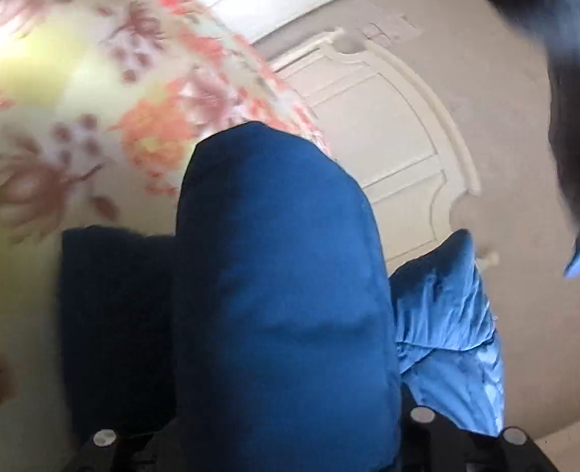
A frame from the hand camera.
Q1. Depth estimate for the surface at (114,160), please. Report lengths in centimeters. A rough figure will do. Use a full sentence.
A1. The camera is separated from the surface at (114,160) by 16 cm.

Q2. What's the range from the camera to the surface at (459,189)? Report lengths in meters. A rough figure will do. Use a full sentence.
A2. Looking through the camera, the surface at (459,189) is about 1.08 m away.

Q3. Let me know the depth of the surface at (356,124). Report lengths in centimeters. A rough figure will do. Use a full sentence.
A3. Looking through the camera, the surface at (356,124) is about 131 cm away.

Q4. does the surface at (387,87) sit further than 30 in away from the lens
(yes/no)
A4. yes

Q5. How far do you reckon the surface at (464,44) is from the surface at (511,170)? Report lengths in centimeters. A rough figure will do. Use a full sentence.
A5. The Euclidean distance from the surface at (464,44) to the surface at (511,170) measures 76 cm.

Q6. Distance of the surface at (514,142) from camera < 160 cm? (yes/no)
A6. yes

